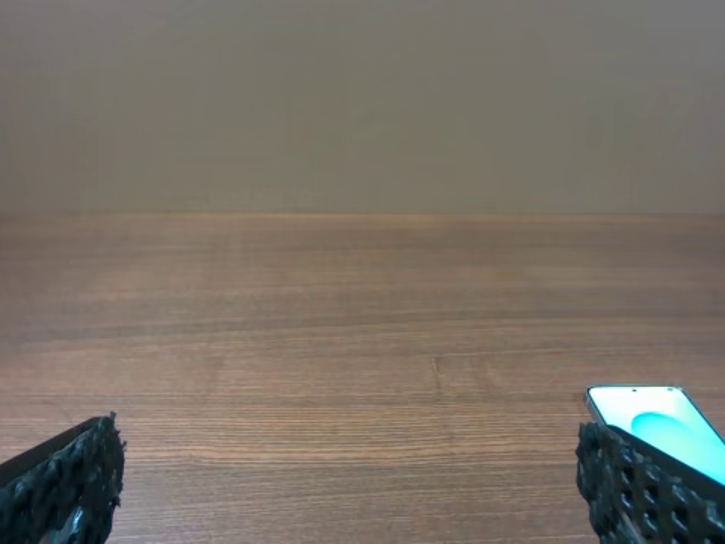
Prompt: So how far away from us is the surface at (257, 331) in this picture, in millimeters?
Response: 410 millimeters

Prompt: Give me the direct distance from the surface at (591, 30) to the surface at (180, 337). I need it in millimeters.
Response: 526 millimeters

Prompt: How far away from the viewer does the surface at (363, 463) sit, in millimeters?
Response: 298 millimeters

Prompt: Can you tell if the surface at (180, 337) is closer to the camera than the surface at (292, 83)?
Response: yes

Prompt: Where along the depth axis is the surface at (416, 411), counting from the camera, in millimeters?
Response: 335 millimeters

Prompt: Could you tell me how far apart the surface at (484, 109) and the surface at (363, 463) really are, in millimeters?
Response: 433 millimeters

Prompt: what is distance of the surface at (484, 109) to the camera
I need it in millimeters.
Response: 570 millimeters

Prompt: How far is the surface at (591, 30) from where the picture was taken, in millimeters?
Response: 531 millimeters

